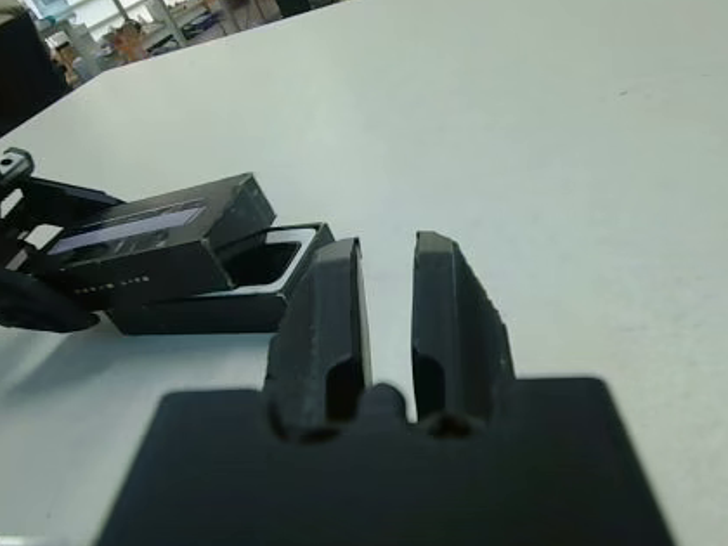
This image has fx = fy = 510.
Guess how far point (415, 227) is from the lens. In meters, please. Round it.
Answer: 0.24 meters.
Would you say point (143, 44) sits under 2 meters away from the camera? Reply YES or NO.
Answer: NO.
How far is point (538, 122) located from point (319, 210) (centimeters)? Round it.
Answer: 13 centimeters.
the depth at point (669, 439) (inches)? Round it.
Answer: 5 inches.
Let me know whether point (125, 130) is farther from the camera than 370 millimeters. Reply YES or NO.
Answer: YES.
